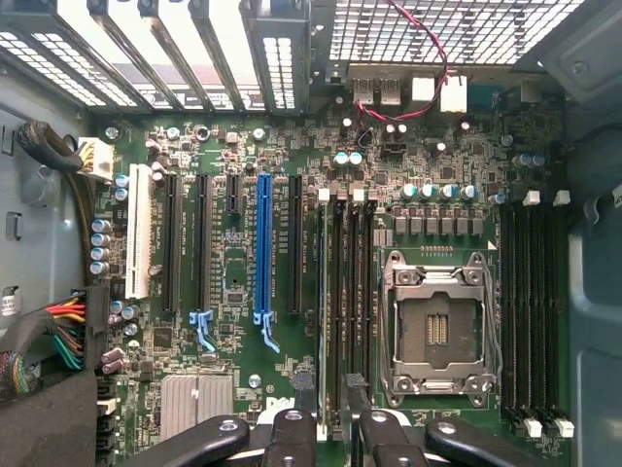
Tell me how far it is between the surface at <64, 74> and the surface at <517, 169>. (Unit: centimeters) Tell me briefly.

roughly 28.7 cm

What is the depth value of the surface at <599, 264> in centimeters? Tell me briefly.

Roughly 24.2 cm from the viewpoint.

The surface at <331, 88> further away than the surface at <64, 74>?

yep

